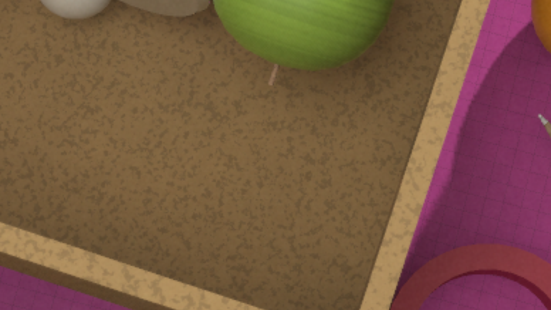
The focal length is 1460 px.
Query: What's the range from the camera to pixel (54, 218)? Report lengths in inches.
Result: about 28.1 inches
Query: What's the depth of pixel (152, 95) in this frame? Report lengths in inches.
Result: about 28.5 inches
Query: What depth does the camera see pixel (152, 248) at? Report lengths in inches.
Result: about 28.0 inches
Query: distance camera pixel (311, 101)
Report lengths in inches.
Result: about 28.4 inches
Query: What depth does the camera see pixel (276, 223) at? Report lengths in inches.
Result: about 28.0 inches
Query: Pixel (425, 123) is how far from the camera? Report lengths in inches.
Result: about 21.6 inches
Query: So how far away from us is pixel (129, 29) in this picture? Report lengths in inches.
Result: about 28.8 inches
